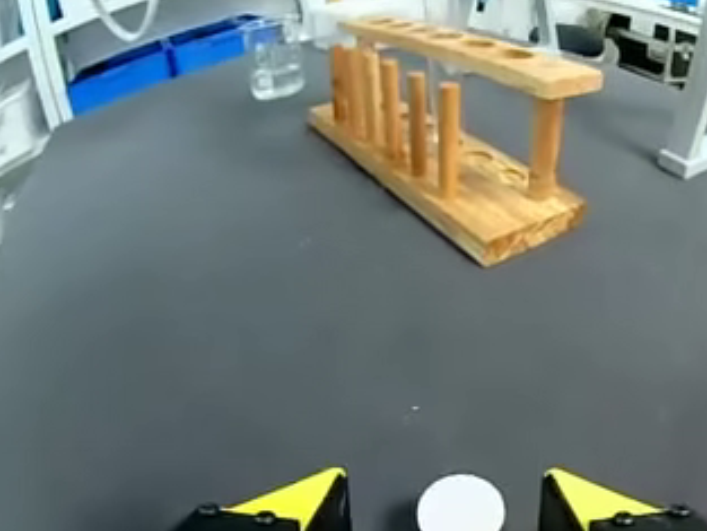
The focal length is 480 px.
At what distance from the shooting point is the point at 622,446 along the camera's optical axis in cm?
13.1

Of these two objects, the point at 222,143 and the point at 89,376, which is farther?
the point at 222,143

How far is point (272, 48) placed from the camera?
1.480ft

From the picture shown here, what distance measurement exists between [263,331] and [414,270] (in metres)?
0.075

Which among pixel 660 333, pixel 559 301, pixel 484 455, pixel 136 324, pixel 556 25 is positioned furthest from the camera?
pixel 556 25

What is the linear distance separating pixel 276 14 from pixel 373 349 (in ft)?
7.979

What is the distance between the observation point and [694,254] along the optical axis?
0.200 meters

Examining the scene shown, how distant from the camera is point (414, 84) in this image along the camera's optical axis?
9.38 inches

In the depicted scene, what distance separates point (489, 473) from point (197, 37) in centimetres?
233.8

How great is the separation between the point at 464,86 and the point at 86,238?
1.191ft

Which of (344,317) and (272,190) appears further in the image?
(272,190)

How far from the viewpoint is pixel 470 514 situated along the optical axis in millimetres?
101

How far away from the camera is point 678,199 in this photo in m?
0.242

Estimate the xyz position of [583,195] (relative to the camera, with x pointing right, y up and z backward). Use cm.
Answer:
(13.4, 4.4, -25.6)

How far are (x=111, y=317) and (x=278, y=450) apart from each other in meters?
0.134

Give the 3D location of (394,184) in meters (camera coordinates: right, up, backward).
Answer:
(0.023, 0.048, -0.277)

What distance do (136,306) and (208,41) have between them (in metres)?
1.689

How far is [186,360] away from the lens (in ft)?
0.650

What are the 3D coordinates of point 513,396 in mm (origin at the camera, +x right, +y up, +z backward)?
(56, -46, -157)

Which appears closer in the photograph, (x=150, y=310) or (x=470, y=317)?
(x=470, y=317)

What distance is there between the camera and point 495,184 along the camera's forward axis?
0.813 ft

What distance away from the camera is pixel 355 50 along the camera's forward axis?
0.960ft

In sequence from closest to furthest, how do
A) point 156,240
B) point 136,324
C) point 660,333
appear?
point 660,333
point 136,324
point 156,240
